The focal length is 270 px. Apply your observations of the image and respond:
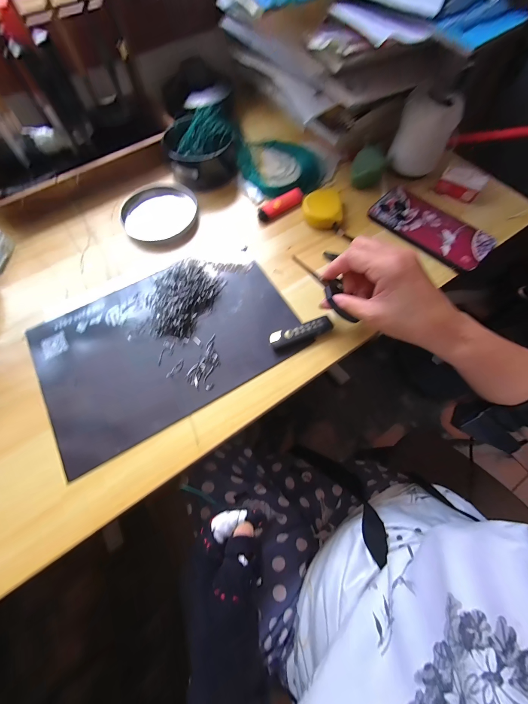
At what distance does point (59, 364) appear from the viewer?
0.322 metres

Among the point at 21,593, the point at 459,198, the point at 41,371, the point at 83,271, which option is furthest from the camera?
the point at 21,593

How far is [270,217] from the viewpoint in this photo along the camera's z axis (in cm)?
40.7

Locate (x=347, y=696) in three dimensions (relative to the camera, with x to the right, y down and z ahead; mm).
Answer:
(69, 284, 227)

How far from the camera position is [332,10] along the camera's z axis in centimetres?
31.0

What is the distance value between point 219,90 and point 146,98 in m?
0.129

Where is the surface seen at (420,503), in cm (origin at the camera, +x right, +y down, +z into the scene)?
(25.1, 24.3, 44.1)

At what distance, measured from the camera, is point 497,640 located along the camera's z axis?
7.19 inches

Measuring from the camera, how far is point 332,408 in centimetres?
110.8

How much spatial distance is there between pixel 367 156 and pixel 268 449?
0.948 meters

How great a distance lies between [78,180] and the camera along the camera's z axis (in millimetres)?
392

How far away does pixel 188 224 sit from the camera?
0.422m

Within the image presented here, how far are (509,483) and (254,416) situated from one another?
34.53 inches

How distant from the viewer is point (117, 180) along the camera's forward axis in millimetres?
424

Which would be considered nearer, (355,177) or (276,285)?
(276,285)

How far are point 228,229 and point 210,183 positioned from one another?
10.0cm

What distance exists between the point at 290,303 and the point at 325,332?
0.060m

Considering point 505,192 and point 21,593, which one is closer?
point 505,192

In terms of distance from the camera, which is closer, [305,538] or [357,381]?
[305,538]

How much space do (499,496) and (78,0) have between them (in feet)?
3.545

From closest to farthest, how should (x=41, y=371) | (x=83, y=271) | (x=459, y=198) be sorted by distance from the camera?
(x=41, y=371) → (x=83, y=271) → (x=459, y=198)

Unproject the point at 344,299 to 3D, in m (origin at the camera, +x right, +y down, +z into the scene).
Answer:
(0.086, -0.055, 0.293)

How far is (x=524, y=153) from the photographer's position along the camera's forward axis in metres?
0.837
